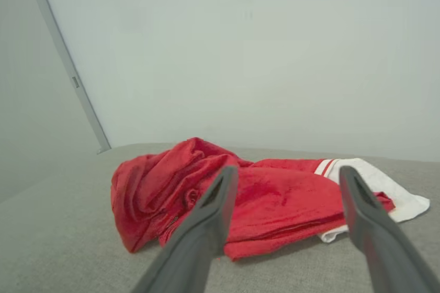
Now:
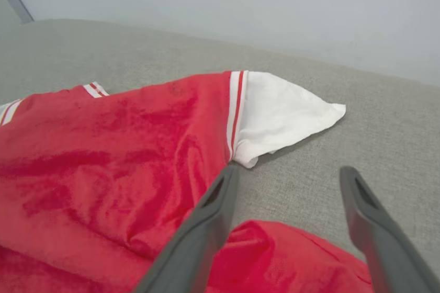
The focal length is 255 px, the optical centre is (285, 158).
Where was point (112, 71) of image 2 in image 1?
hidden
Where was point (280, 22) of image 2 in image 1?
[323, 130]
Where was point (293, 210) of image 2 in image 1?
hidden
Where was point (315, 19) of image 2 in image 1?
[353, 125]
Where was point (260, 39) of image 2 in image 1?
[306, 145]
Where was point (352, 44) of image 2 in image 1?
[389, 141]
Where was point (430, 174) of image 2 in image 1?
out of view
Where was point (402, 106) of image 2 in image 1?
out of view
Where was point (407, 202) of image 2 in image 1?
out of view
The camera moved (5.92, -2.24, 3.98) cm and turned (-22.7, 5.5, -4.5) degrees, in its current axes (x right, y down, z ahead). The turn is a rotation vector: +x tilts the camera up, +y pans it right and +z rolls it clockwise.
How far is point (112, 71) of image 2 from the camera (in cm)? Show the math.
Match in image 1: hidden, so can't triangulate
Depth by eye ≈ 33.8 cm
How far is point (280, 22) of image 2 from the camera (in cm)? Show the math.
Match in image 1: (323, 130)
Lens distortion: small
With the camera's turn undone = (323, 130) rotated by (22.7, -5.5, 4.5) degrees = (308, 21)
Disparity in x = 308 − 280 = 28 px
Pixels from centre = 308 − 285 = 23 px
Depth = (focal length × move right − pixels from centre × move ahead) / disparity = (255 × 5.92 − 23 × 3.98) / 28 = (1509.6 − 91.54) / 28 = 1418.06 / 28 = 50.6 cm
